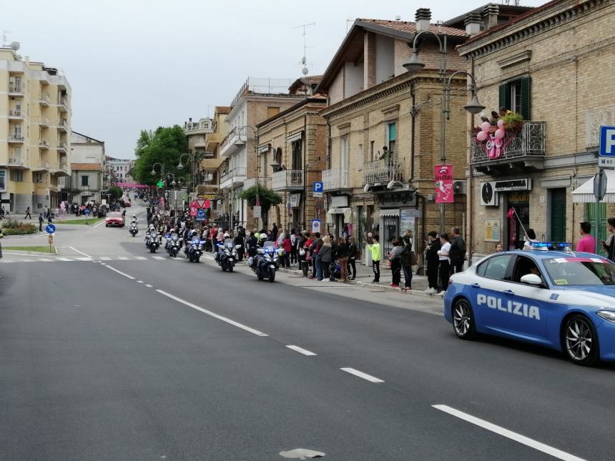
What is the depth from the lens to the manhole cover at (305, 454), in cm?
567.2
